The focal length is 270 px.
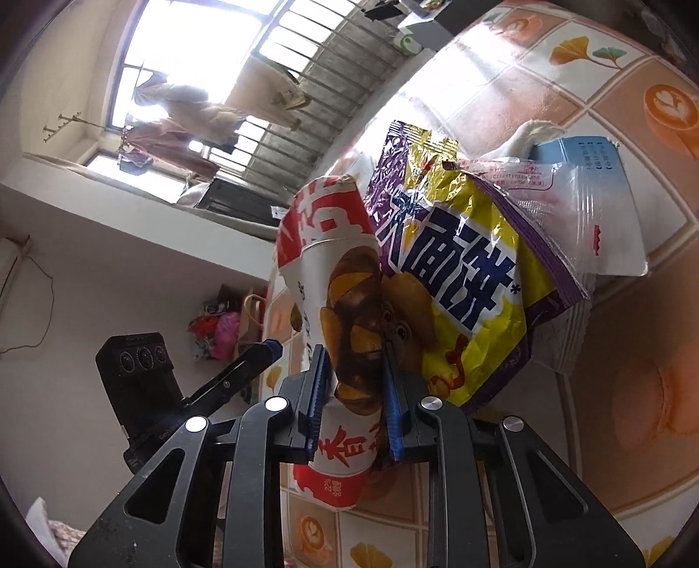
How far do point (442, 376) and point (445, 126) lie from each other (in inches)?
9.22

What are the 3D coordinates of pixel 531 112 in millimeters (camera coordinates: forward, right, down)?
(138, 129, -134)

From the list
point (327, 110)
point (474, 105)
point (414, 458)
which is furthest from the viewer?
point (327, 110)

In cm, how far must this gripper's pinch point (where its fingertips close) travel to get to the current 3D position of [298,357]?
22.3

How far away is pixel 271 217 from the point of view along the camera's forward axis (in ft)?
5.666

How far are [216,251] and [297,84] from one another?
151.3 cm

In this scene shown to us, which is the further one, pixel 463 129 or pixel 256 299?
pixel 256 299

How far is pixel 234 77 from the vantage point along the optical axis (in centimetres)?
152.0

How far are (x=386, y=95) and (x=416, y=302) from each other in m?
2.046

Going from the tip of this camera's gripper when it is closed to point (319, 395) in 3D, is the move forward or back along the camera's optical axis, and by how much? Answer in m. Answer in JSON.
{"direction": "back", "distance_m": 0.040}

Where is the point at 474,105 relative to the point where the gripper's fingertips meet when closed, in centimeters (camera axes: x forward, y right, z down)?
(6.2, 10.6, -21.0)

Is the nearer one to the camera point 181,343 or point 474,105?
point 474,105

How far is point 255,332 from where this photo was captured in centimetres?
129.9

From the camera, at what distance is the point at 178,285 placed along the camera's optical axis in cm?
128.4

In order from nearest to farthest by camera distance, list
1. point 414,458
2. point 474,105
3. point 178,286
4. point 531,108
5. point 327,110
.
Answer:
point 414,458
point 531,108
point 474,105
point 178,286
point 327,110

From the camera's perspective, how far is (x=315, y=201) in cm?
10.8

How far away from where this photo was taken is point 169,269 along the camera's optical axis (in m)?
1.190

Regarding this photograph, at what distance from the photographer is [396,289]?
0.123 meters

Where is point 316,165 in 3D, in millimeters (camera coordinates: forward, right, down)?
(2373, -406, -1203)

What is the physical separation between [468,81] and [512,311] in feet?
0.864

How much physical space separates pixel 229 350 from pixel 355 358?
1.458 m

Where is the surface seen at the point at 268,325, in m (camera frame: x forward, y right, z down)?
(0.478, -0.169, 0.063)

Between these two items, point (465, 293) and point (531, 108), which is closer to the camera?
point (465, 293)

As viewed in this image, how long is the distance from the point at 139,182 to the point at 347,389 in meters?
2.702

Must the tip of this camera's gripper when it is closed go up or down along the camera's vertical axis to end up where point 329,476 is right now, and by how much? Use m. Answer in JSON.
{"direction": "down", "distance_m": 0.052}

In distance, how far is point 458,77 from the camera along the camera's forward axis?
218mm

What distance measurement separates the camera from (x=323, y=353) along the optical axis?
0.108 metres
